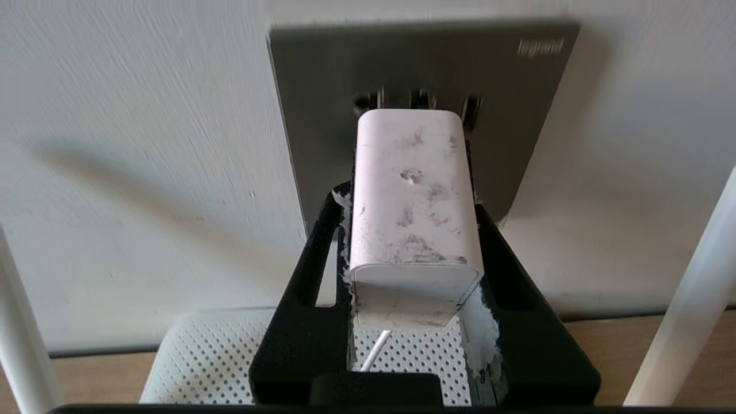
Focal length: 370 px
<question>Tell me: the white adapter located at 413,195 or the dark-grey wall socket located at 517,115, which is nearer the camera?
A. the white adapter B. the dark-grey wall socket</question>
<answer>A.</answer>
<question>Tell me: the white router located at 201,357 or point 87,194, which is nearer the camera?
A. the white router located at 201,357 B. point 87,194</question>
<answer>B.</answer>
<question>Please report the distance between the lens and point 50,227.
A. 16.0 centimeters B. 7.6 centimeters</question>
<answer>A.</answer>
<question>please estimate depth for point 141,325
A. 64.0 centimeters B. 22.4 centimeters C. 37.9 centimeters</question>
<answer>B.</answer>
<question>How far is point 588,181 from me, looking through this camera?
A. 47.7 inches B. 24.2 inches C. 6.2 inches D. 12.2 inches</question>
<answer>C.</answer>
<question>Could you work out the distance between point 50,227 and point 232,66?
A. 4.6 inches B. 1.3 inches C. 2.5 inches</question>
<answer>A.</answer>
